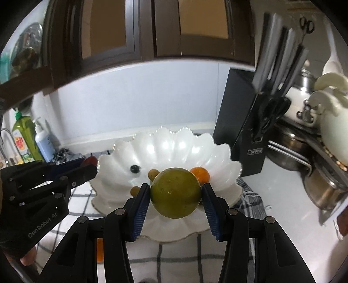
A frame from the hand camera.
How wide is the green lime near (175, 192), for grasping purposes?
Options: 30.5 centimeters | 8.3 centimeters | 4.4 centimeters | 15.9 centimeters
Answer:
4.4 centimeters
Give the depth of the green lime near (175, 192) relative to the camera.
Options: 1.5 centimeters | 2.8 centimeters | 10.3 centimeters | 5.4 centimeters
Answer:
10.3 centimeters
